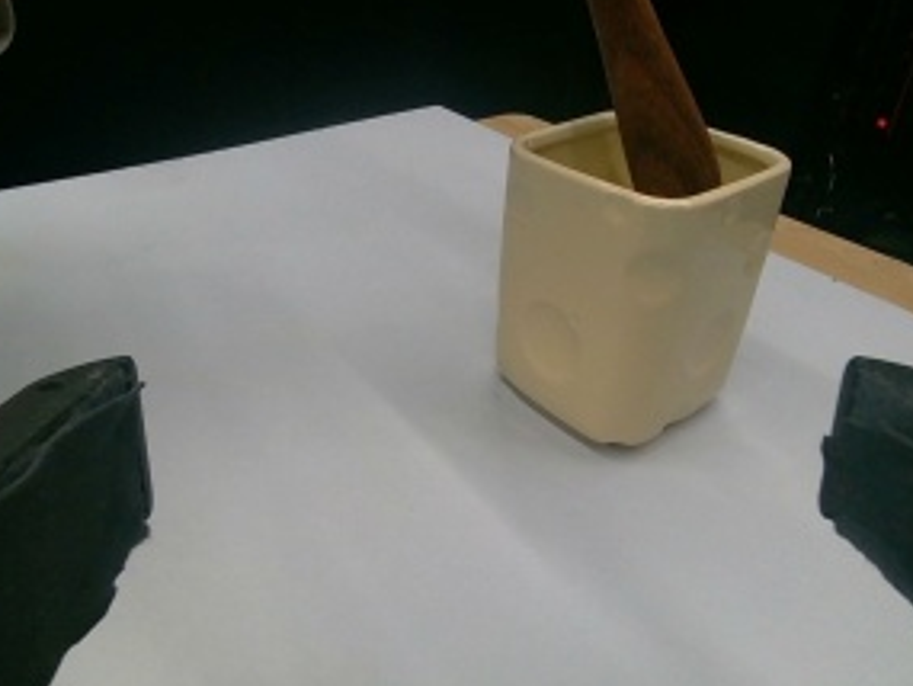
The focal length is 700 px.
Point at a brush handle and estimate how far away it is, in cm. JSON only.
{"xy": [664, 133], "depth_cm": 23.7}
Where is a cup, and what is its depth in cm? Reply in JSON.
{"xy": [632, 267], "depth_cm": 22.8}
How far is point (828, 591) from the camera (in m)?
0.22
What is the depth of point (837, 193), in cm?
168.5
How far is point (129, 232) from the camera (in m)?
0.44
